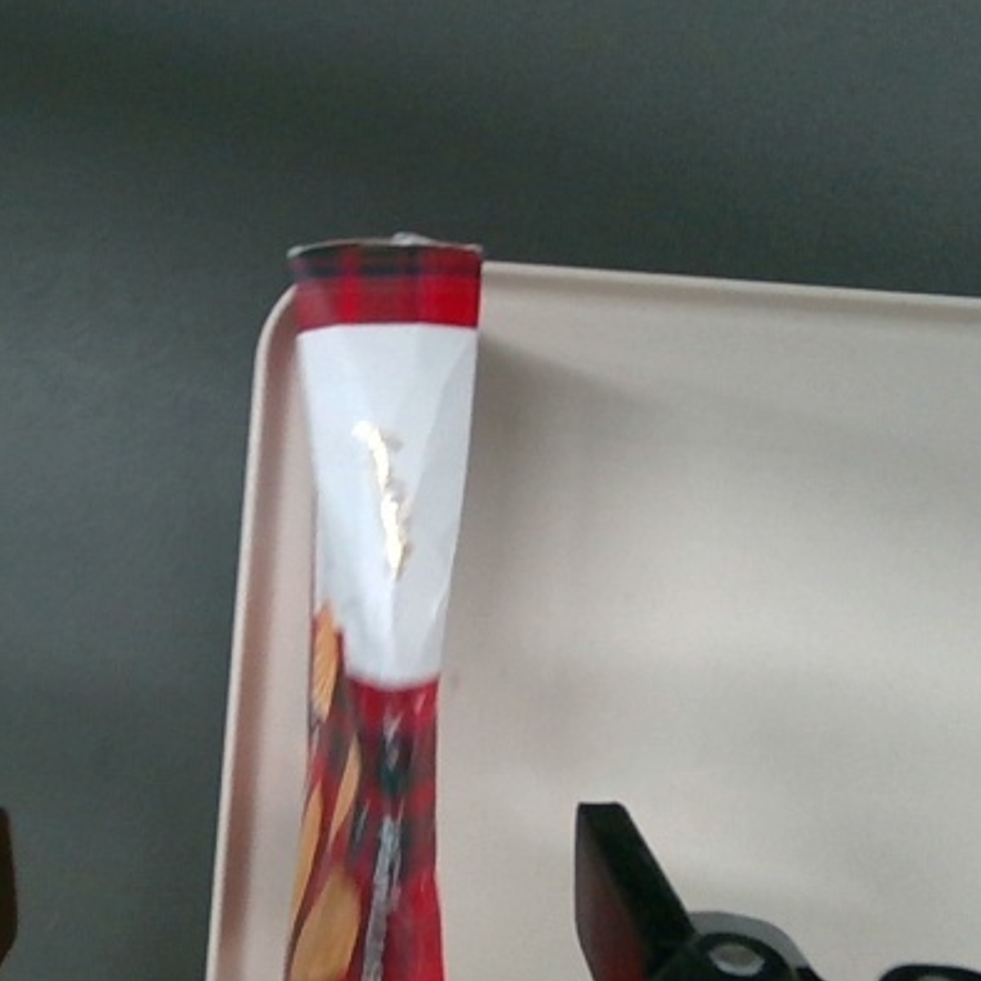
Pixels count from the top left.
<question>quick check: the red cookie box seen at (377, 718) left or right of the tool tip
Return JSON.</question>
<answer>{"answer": "right"}</answer>
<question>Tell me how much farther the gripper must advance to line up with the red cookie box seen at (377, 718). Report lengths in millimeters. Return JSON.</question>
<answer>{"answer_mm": 35}</answer>
